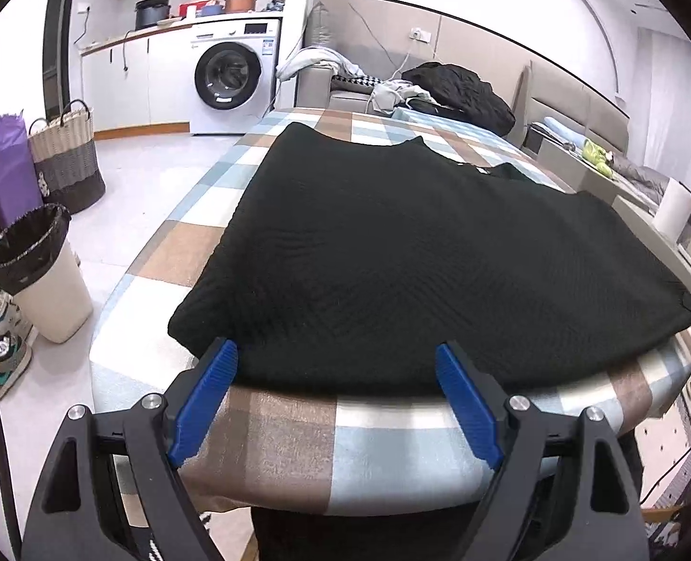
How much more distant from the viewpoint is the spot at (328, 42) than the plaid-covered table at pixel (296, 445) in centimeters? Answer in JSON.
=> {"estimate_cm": 143.4}
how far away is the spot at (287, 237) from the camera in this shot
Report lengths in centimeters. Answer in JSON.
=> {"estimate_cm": 21.1}
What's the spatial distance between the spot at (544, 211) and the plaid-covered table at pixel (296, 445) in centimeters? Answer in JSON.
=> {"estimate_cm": 42.0}
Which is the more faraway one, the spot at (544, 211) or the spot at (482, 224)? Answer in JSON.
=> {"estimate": "spot at (544, 211)"}
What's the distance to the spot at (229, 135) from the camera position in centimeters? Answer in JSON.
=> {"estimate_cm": 205.9}
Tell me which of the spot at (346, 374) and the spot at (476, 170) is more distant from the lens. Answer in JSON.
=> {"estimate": "spot at (476, 170)"}
